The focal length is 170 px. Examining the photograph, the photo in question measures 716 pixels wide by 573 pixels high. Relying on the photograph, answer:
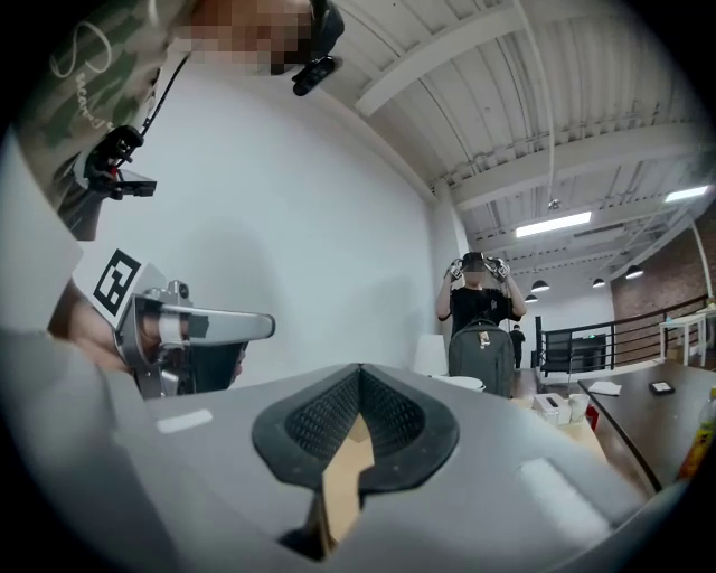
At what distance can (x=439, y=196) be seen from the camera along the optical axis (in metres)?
1.865

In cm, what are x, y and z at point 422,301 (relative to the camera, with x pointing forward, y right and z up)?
(136.9, 52.6, -14.9)

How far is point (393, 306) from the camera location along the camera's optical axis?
3.548ft

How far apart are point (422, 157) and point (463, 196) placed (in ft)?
2.370

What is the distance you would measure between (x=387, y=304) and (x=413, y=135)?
5.702ft

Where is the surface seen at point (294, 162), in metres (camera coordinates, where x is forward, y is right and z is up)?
(0.720, -0.331, 0.616)

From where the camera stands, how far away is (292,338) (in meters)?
0.614

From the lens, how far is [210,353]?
0.140m

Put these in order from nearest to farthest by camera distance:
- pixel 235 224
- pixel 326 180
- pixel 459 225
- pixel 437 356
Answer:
pixel 235 224 < pixel 437 356 < pixel 326 180 < pixel 459 225

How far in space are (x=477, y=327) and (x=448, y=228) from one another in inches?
52.69

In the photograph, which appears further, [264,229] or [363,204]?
[363,204]

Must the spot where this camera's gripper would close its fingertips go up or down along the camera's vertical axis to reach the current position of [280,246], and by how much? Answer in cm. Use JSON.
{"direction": "up", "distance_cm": 20.3}

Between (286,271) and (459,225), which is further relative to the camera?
(459,225)

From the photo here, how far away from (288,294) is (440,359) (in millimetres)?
701

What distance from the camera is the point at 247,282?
533 mm

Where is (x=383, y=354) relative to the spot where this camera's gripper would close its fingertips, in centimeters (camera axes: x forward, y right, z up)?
(84.7, 14.5, -36.4)

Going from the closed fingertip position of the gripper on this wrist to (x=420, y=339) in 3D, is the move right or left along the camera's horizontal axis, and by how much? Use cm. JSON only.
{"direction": "right", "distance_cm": 29.7}

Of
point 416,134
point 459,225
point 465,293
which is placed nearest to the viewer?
point 465,293

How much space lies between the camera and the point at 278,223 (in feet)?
2.091

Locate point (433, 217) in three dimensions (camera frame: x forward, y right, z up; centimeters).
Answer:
(185.3, 88.1, 79.4)

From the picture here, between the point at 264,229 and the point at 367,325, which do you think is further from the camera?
the point at 367,325

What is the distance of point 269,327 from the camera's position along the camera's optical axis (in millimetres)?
157

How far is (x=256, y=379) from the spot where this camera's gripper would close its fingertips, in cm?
59.9

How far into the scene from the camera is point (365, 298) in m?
0.916

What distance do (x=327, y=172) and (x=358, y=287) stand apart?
67.8cm

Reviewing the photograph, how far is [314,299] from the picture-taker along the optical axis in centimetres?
71.0

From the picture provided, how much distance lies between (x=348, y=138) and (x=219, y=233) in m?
1.156
